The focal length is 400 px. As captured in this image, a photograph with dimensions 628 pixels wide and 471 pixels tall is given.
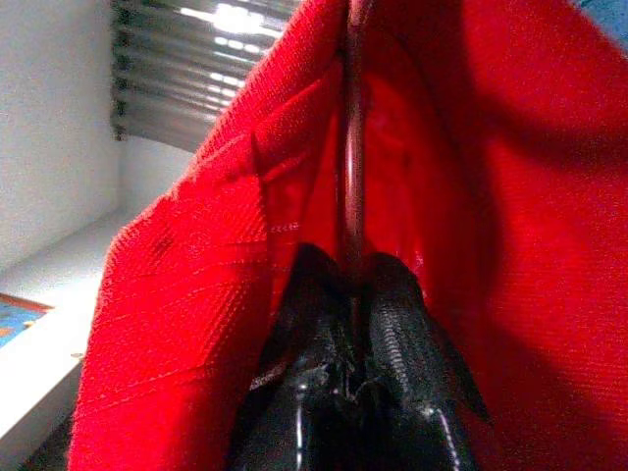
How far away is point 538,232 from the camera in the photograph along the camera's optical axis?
10.6 centimetres

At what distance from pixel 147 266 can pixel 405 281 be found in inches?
1.83

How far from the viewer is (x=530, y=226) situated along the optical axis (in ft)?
0.352

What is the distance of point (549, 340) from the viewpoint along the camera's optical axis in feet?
0.315

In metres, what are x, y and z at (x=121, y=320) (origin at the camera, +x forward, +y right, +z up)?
(0.061, -0.030, -0.014)

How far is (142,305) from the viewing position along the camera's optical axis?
61 millimetres

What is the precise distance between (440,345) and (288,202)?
0.036m

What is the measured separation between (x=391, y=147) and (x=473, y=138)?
2.5 cm

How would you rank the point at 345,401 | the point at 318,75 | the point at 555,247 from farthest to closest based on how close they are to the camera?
the point at 555,247, the point at 318,75, the point at 345,401

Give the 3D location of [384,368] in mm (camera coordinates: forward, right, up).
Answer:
(62, 11, -21)

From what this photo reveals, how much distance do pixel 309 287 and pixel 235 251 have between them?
17 mm

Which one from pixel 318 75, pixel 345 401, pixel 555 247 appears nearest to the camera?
pixel 345 401

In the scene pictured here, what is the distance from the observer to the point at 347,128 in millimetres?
88

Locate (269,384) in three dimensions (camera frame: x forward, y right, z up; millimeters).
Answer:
(61, -7, -23)

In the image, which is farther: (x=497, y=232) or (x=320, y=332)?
(x=497, y=232)

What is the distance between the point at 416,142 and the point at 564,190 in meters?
0.043

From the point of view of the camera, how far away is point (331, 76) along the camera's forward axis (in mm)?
82

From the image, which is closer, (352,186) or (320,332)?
(320,332)

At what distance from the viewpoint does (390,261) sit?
0.270 ft

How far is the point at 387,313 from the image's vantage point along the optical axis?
0.226 feet

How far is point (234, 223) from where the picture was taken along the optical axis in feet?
0.209

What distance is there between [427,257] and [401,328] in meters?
0.063

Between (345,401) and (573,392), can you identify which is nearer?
(345,401)
